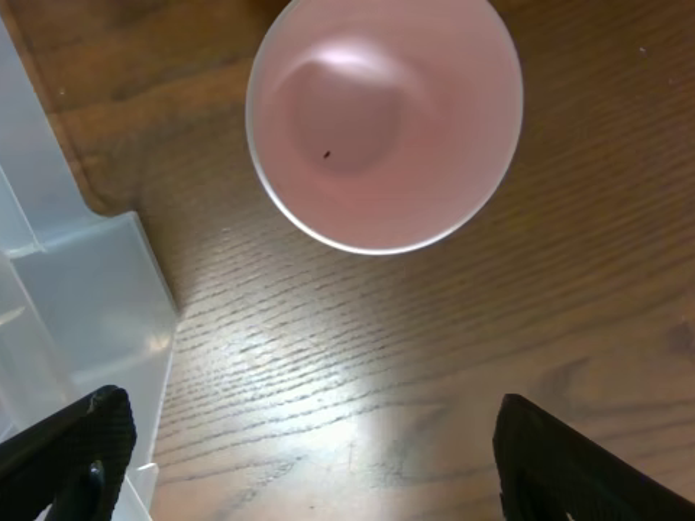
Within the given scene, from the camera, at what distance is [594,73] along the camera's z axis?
8.57 inches

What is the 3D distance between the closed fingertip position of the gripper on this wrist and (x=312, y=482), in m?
0.190

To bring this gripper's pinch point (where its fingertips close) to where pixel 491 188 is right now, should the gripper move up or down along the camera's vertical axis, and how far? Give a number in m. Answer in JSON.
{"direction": "up", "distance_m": 0.055}

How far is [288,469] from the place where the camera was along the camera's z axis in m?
0.258

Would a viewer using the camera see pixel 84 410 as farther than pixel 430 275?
No

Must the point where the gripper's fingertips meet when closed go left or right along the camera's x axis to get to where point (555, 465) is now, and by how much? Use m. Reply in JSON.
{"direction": "right", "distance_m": 0.039}

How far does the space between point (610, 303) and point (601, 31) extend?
131mm

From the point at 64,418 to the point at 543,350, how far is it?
237mm

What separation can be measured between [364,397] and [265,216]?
0.110 m

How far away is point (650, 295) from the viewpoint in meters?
0.255

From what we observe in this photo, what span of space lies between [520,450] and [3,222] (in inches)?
8.81

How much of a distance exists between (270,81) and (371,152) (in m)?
0.088

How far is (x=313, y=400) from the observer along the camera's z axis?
0.247 metres

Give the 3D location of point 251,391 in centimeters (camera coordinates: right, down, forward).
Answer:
(-5.0, 6.8, 24.1)

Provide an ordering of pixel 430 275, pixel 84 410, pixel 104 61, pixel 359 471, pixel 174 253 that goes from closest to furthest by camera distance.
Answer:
pixel 84 410 → pixel 104 61 → pixel 174 253 → pixel 430 275 → pixel 359 471

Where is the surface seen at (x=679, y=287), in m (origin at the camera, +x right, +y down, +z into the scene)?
(0.171, 0.014, 0.256)

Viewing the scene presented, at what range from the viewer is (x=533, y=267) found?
24.2 centimetres

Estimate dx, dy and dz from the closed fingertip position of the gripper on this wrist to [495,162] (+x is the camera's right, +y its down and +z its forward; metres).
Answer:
(0.051, -0.063, 0.045)

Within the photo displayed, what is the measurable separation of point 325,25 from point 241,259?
10.9cm

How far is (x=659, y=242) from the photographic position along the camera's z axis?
0.247 meters

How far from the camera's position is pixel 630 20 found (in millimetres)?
214

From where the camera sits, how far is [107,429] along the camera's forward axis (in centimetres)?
8.2

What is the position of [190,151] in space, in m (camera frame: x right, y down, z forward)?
(-0.070, -0.048, 0.202)

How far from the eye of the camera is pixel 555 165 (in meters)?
0.228

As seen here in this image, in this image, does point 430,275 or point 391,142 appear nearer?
point 391,142

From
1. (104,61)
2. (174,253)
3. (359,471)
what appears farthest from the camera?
(359,471)

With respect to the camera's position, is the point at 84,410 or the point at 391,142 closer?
the point at 84,410
